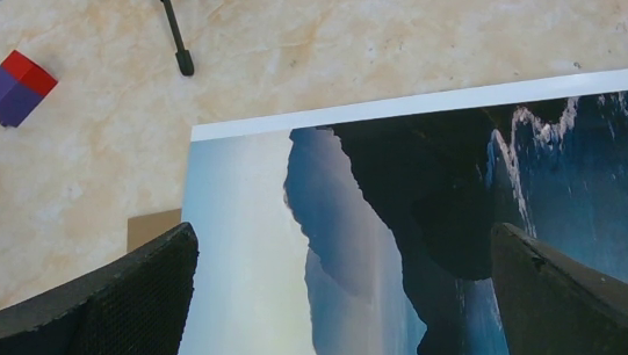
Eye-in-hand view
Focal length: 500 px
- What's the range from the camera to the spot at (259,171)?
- Maybe 399 millimeters.
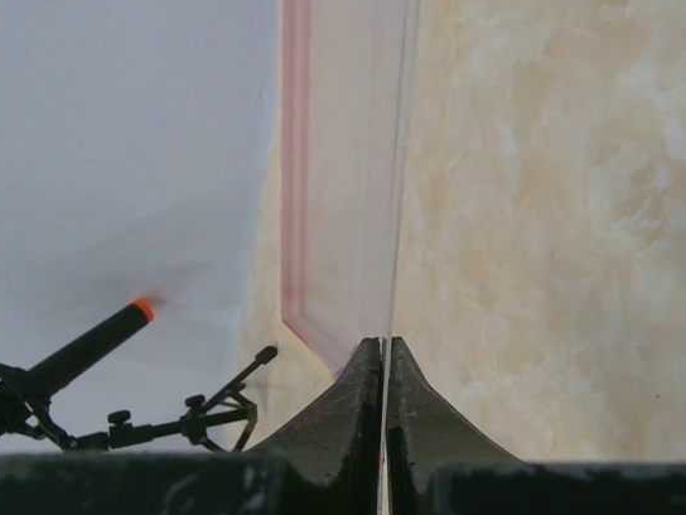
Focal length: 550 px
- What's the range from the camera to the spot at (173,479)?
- Maybe 33 millimeters.
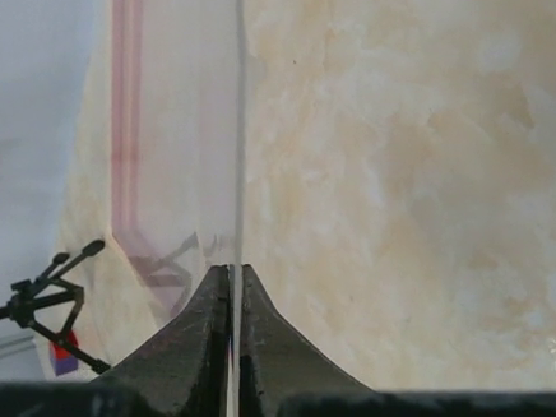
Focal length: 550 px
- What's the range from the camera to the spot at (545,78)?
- Maybe 170 millimeters.
